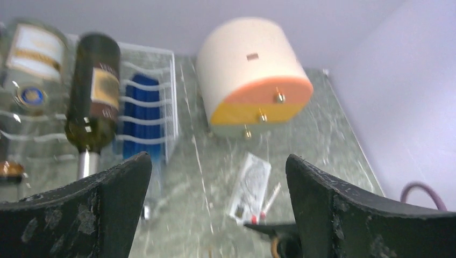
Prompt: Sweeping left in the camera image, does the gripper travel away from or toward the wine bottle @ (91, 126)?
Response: toward

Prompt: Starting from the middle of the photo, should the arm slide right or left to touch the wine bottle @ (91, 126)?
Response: left

